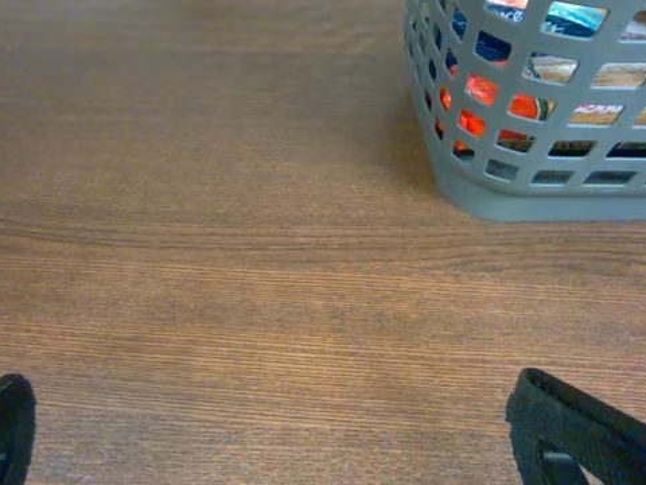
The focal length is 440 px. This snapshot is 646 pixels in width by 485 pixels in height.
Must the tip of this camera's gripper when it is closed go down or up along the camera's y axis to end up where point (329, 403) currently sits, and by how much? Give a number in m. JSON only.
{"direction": "down", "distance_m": 0.048}

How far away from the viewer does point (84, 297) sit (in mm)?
254

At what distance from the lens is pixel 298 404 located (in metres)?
0.221

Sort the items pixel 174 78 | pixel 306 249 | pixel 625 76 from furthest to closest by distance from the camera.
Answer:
pixel 174 78 > pixel 306 249 > pixel 625 76

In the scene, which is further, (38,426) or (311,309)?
(311,309)

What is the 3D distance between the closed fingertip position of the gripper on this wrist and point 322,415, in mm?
135

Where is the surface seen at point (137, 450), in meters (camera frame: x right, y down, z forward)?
(-0.089, 0.100, 0.202)

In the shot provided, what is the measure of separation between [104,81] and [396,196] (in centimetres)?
30.4

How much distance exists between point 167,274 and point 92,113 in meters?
0.202

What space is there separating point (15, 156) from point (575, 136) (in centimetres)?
39.2

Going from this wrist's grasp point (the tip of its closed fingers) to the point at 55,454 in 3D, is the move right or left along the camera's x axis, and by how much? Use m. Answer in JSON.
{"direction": "left", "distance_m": 0.120}

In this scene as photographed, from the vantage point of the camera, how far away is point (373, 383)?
0.758 feet

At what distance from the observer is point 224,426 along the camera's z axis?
21.2 centimetres

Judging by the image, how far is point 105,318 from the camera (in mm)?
246

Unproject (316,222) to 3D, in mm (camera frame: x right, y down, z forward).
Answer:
(-5, -13, 302)

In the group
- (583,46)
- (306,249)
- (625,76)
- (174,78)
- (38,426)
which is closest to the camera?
(38,426)

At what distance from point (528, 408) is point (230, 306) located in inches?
7.38

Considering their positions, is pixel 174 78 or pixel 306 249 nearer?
pixel 306 249

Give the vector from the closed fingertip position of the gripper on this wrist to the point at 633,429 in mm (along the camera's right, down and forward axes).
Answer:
(59, -4, -20)

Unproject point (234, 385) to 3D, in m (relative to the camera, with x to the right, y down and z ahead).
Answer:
(-0.046, 0.075, 0.225)

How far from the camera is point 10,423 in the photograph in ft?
0.217

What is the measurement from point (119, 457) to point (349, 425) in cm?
11.2

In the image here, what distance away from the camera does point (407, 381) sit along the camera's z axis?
233 mm

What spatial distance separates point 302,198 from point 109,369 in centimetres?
16.7

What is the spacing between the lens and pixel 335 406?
22.2 centimetres

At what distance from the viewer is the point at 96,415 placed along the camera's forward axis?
21.1 centimetres

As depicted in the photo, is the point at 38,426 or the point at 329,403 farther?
the point at 329,403
